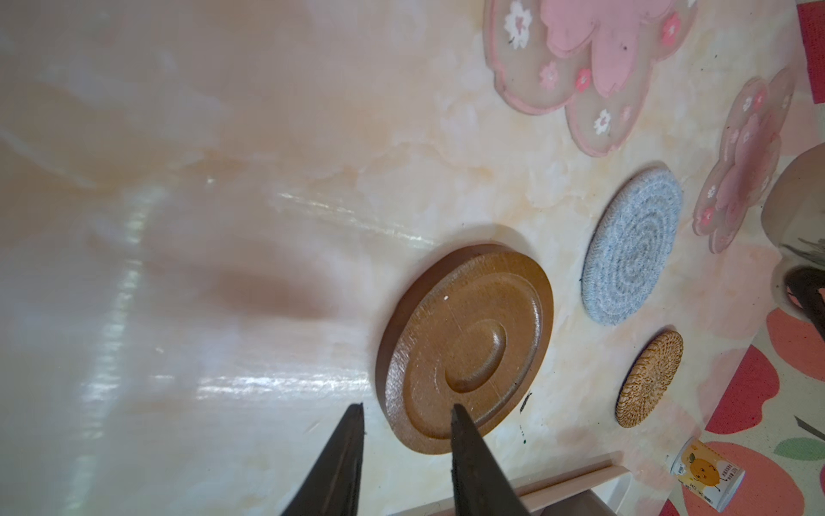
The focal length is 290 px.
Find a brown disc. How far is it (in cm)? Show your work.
Position in the image: (465, 339)
Endpoints: (412, 449), (511, 249)
Span in the image = sqrt((511 - 412)^2 + (449 - 249)^2) = 223 px
Physical span ≈ 10.5 cm
Distance = focal length * physical span / span in the image = 290 * 10.5 / 223 = 13.7 cm
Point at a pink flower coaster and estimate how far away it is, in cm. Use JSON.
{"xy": [737, 181], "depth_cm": 26.6}
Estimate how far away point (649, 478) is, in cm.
44.2
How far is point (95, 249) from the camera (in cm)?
7.7
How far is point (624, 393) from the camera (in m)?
0.28
